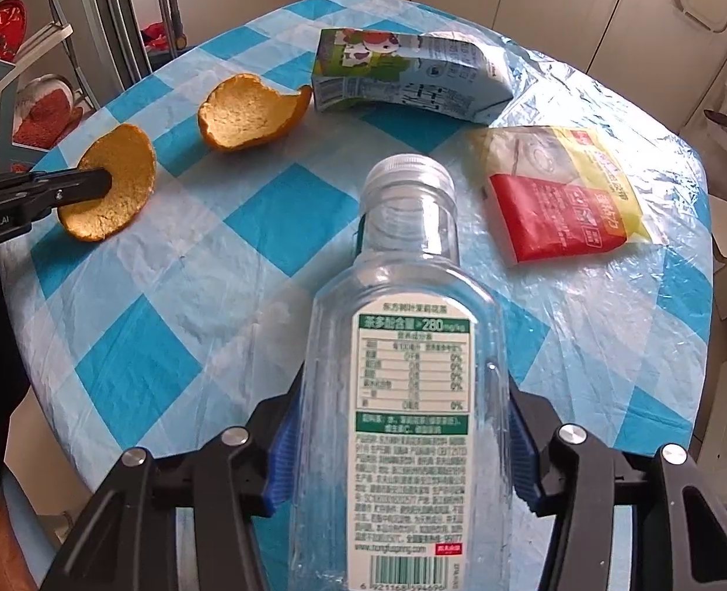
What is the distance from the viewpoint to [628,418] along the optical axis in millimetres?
127

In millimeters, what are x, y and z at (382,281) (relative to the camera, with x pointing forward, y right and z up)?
(99, 5, 4)

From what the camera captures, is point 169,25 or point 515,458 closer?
point 515,458

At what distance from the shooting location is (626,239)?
0.16 metres

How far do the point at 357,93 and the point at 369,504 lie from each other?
0.21 meters

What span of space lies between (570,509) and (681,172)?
32.6cm

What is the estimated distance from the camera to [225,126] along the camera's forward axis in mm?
192

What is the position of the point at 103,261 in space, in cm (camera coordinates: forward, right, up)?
(16.4, -14.8, 1.7)

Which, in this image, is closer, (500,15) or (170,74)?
(170,74)

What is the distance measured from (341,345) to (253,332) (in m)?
0.07

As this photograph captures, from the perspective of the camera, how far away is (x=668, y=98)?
65.3cm

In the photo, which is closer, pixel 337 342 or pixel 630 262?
pixel 337 342

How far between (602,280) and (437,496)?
0.15m

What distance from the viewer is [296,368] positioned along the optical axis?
14.2 centimetres

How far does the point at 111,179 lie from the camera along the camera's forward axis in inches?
6.55

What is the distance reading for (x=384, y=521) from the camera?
68 millimetres

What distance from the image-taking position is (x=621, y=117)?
239 mm
